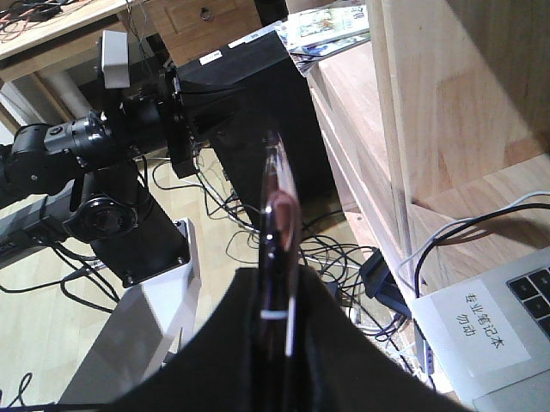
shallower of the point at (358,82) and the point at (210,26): the point at (358,82)
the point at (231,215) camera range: 1.68 meters
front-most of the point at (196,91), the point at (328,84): the point at (196,91)
